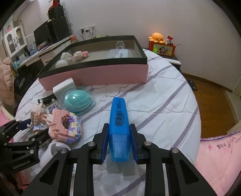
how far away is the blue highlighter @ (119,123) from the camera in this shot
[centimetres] 11 centimetres.
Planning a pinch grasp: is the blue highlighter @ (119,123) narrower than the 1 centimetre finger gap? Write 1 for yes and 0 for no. 0
